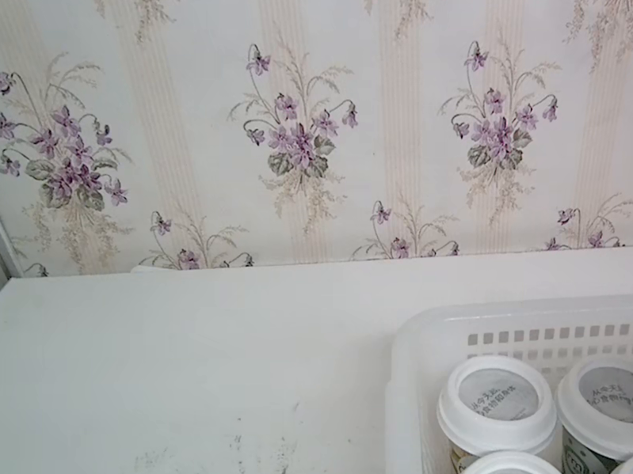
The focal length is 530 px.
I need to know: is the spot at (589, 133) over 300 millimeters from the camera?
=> Yes
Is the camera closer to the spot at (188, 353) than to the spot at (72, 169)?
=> Yes
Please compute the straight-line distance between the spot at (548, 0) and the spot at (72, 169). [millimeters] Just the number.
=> 493
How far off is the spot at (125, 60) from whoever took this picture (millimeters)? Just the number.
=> 561
